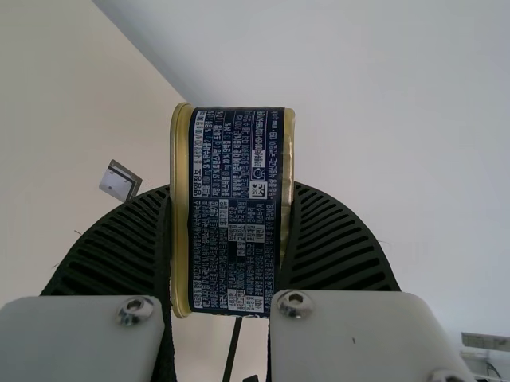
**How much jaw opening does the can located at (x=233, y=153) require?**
4.4 centimeters or so.

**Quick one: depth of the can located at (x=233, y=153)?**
I'd estimate 11.6 centimeters.

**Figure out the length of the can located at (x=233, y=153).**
Around 7.9 centimeters long.

